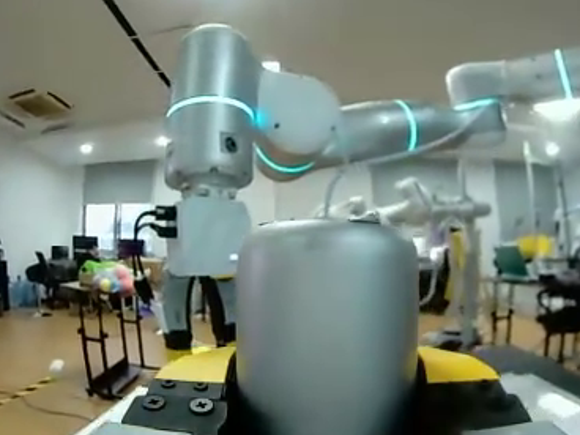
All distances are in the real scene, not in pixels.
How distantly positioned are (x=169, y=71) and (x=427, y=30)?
2353 mm

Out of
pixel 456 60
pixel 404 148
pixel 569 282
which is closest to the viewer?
pixel 404 148

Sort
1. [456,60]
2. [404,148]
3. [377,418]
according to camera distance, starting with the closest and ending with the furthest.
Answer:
1. [377,418]
2. [404,148]
3. [456,60]

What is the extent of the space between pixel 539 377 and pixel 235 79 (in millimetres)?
582

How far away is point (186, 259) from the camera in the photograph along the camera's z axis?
1.014 ft

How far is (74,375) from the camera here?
1.938 m

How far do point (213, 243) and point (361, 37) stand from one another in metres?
2.619

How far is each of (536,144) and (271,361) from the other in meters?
5.593

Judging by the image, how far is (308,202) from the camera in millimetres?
4933

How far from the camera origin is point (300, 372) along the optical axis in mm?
72

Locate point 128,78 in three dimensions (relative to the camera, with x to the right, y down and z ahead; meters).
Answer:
(-1.660, -1.360, 2.863)

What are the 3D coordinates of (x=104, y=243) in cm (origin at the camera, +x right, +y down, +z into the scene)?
(-294.7, 42.3, 470.4)

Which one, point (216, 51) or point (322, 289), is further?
point (216, 51)

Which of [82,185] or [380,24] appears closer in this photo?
[380,24]

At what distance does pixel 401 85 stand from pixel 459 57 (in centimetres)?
76.3

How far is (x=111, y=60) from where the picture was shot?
2516 millimetres

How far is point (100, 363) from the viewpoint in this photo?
2.235 m

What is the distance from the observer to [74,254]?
4644 mm

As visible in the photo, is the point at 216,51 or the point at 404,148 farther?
the point at 404,148

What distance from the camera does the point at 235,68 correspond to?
32.8 cm

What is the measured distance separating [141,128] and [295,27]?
2663 mm

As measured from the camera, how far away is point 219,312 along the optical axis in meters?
0.359

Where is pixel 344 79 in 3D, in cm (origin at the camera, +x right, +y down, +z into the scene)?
(51.8, -137.8, 310.1)
